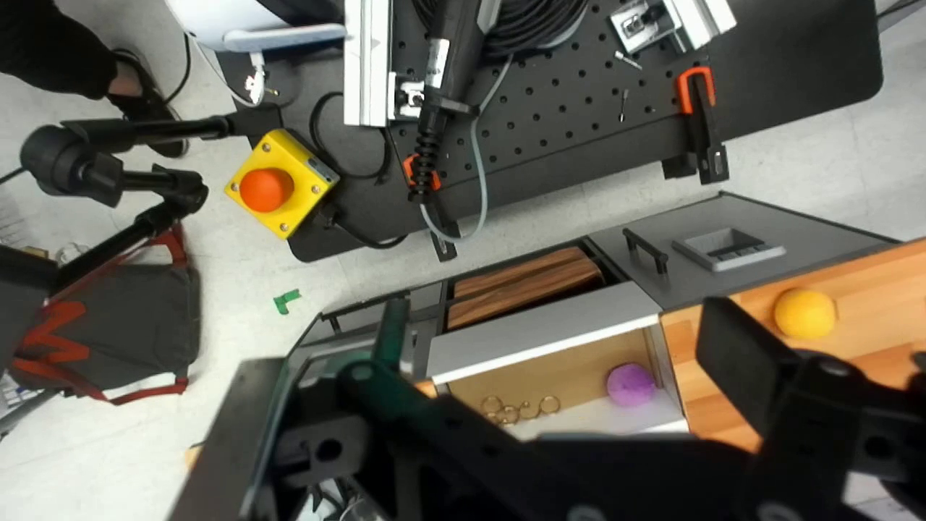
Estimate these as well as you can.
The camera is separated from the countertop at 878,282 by 69 cm.
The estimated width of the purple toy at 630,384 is 8 cm.
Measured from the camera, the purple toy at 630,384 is 82 cm away.
